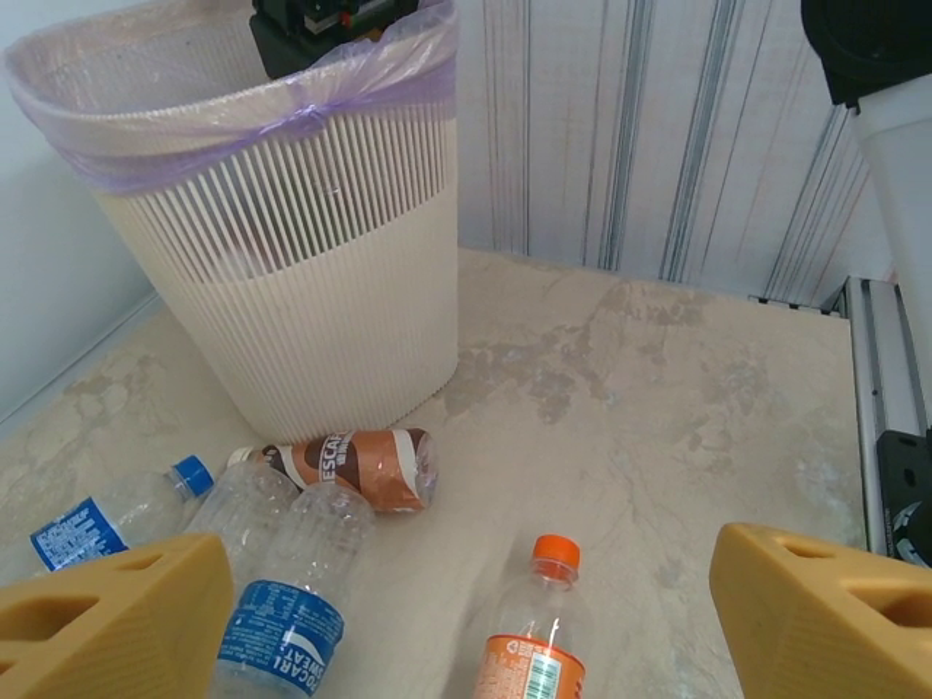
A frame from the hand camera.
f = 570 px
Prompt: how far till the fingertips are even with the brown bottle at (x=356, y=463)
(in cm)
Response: roughly 25.6 centimetres

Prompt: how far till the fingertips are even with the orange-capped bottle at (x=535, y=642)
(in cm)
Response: roughly 13.7 centimetres

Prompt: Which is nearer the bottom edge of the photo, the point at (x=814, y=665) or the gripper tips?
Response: the point at (x=814, y=665)

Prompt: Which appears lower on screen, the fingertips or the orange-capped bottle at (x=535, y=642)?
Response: the orange-capped bottle at (x=535, y=642)

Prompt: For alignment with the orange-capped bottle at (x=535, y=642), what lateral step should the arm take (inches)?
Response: 1.5 inches right

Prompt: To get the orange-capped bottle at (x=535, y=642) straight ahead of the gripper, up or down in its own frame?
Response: down

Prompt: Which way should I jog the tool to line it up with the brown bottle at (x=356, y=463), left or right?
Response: left

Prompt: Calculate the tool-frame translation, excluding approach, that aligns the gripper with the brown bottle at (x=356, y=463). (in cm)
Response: 7.7 centimetres left, 18.0 centimetres down

